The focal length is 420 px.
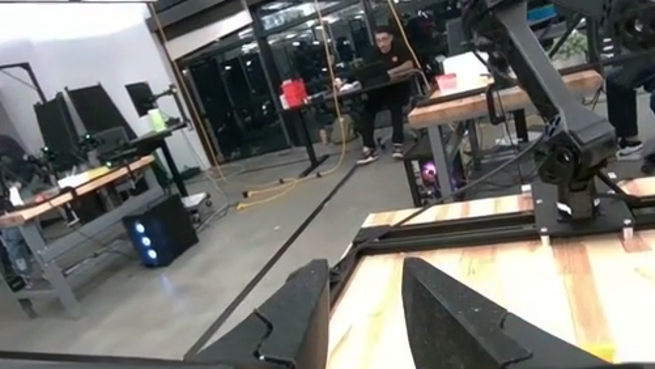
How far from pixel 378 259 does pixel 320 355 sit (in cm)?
68.8

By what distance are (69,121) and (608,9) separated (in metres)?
3.90

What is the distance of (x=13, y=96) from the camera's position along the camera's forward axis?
13.833 feet

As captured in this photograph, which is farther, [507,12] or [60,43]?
[60,43]

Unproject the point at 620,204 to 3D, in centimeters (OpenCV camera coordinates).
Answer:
(43.9, 3.0, 62.3)

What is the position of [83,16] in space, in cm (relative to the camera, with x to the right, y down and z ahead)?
(-274.0, -188.0, 483.2)

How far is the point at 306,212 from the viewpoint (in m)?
3.74

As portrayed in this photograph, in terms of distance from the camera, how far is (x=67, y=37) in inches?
184.79

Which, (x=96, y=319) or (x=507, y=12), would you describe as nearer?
(x=507, y=12)

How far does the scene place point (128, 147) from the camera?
3.69 metres

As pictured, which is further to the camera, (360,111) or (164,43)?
(164,43)

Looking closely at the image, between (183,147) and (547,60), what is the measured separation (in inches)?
213.56

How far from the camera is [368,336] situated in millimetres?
560

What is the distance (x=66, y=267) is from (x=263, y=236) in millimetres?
1687

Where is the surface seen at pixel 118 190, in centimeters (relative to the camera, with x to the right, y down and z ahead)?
(-181.1, 5.4, 367.4)

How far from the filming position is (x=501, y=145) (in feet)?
9.20

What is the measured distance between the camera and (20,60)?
4379mm

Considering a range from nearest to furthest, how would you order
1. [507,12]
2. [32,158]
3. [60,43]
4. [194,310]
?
[507,12]
[194,310]
[32,158]
[60,43]

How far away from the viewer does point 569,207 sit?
0.62 metres

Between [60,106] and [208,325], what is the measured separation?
233.7 centimetres

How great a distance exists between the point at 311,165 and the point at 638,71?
11.140 ft

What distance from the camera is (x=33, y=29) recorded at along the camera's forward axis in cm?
447.8

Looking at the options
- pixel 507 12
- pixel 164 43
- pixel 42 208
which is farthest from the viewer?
pixel 164 43
